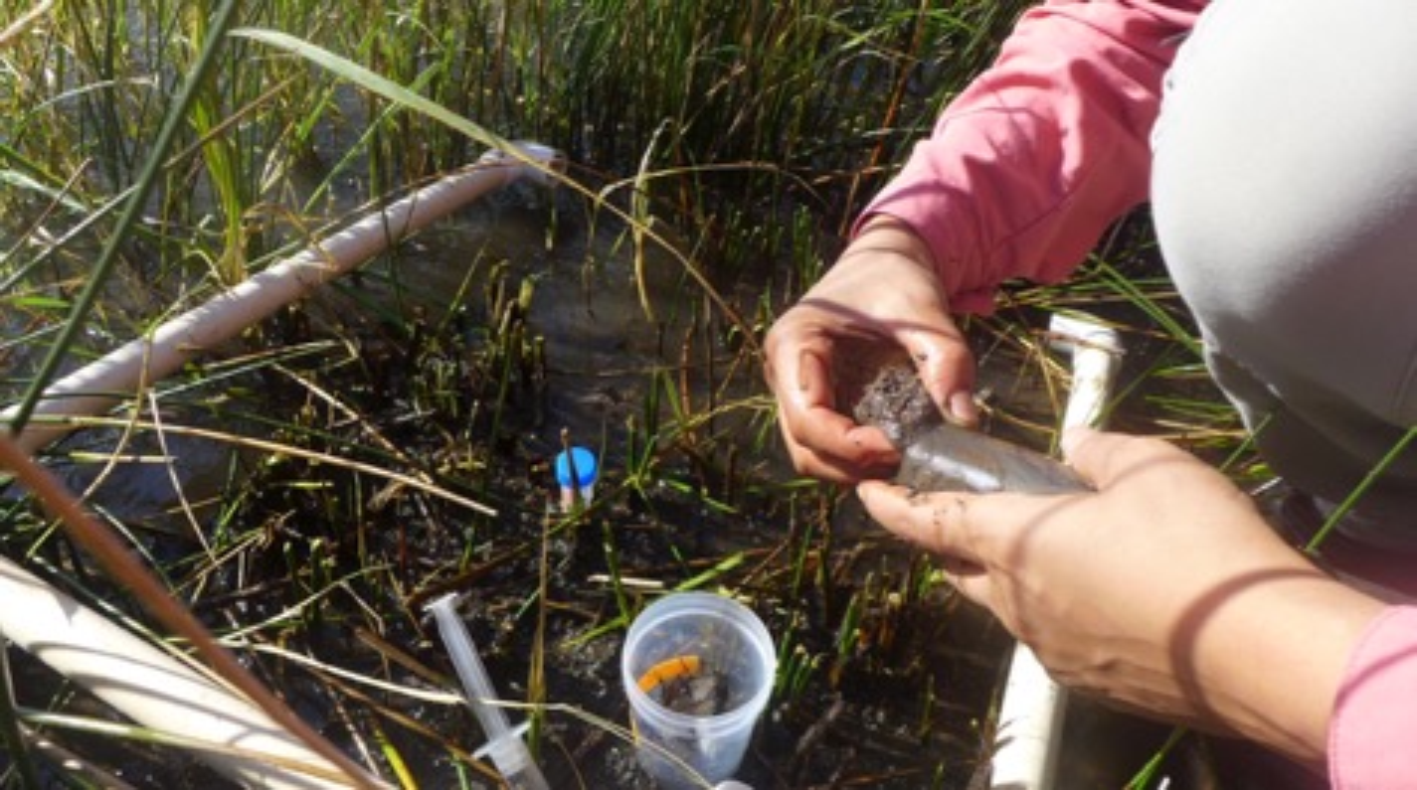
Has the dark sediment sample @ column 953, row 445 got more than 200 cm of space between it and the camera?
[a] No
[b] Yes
a
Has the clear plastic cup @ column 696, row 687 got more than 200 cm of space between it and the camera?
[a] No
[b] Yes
a
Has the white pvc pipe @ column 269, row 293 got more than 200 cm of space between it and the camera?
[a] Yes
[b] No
b
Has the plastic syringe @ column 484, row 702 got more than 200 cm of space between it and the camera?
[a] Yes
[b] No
b
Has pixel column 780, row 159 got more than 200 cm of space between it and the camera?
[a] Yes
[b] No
b
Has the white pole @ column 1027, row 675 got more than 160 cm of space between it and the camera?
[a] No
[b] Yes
a
